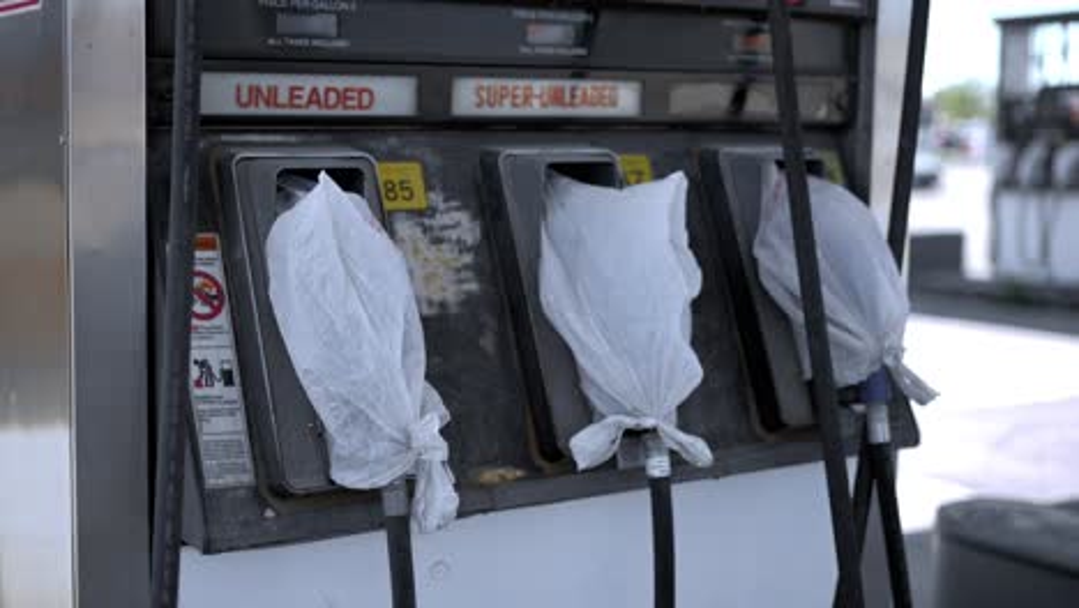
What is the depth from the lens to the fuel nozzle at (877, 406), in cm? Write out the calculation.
Opposite edges: (879, 369), (883, 444)
Real span parallel to the image plane ≈ 14.4 cm
Span in pixels = √((883 - 879)² + (444 - 369)²) = 75 px
Focal length ≈ 1560 px
Distance = focal length × real span / span in pixels = 1560 × 14.4 / 75 = 299.5 cm
